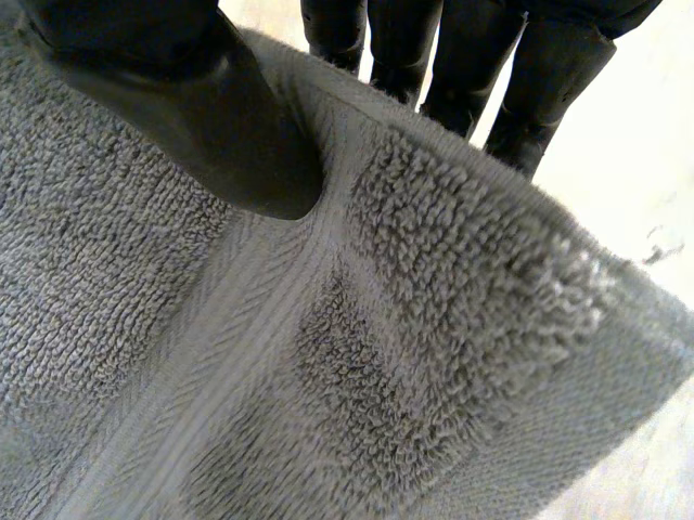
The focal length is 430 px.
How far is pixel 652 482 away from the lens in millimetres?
489

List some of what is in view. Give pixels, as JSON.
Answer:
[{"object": "towel", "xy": [325, 359]}]

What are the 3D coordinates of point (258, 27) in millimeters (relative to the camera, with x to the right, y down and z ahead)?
(-161, -437, 809)

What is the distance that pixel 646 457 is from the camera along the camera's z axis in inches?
19.54

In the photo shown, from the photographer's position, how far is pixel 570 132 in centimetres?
63.4

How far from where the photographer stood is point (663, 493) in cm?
48.5

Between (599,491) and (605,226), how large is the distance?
34.0cm

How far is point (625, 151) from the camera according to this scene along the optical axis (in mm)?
609

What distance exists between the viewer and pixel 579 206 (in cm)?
60.7

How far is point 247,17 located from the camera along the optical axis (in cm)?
82.0

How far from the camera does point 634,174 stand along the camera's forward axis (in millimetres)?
603

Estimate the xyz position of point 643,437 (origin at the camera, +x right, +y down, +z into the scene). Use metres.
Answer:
(0.357, 0.215, 0.503)
